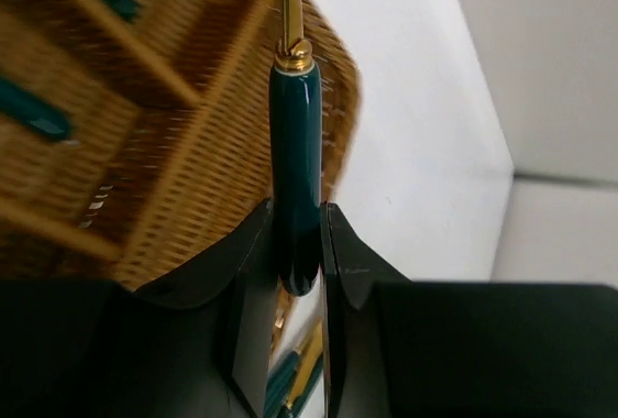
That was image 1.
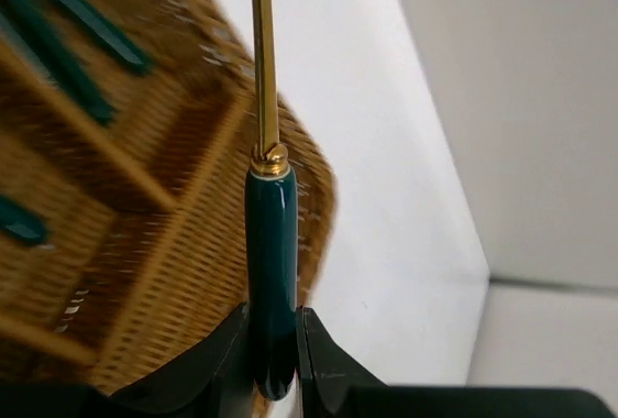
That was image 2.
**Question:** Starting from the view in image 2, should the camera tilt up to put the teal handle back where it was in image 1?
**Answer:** no

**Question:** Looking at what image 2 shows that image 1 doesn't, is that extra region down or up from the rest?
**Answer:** up

